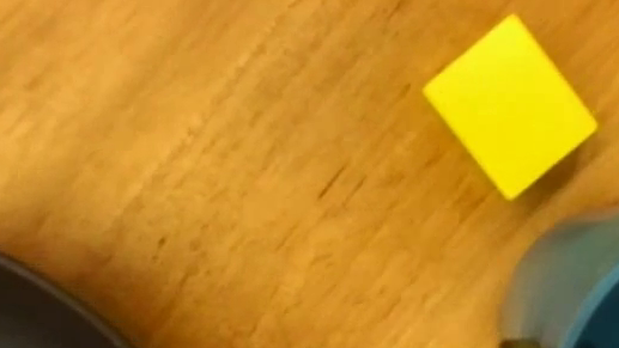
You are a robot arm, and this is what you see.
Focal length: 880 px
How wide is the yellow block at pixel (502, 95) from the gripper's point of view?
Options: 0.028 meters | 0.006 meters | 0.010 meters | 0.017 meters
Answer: 0.028 meters
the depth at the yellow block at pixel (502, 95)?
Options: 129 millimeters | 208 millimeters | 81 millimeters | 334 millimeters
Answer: 208 millimeters
